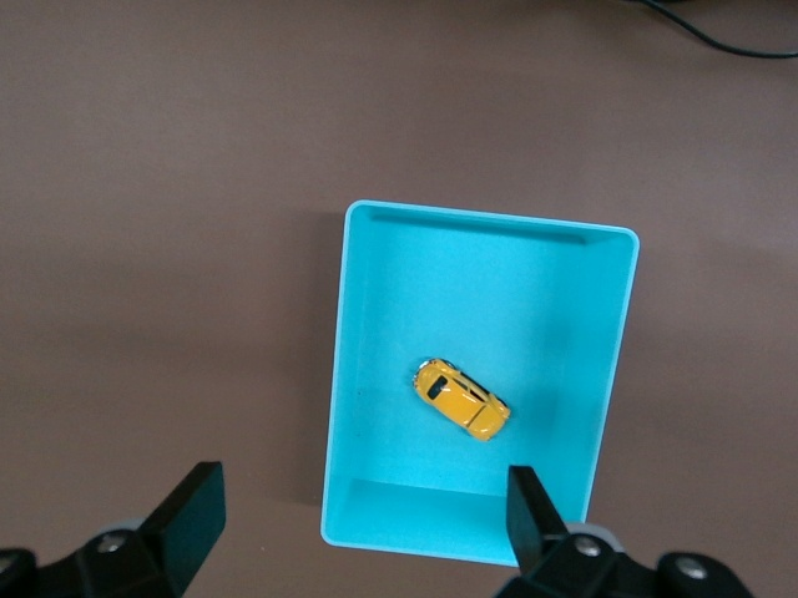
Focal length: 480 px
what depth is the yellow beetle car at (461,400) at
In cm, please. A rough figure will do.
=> 49 centimeters
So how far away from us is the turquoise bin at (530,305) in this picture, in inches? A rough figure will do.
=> 20 inches
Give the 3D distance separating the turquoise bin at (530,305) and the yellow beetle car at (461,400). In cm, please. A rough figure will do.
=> 12 centimeters
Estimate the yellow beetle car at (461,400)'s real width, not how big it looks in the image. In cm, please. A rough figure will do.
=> 5 centimeters
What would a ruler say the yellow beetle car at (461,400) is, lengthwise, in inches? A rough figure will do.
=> 4 inches
